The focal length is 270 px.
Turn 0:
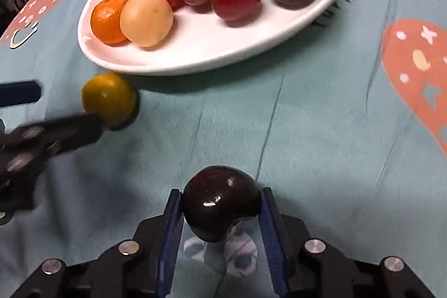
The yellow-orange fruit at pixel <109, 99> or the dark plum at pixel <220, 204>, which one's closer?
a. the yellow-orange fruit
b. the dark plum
b
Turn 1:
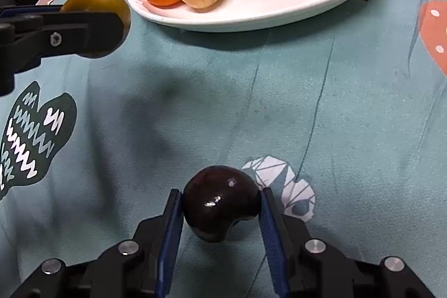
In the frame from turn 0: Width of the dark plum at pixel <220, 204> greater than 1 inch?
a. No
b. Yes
b
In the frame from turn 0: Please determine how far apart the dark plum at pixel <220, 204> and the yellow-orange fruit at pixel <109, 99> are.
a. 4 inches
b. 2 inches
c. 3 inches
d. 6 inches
a
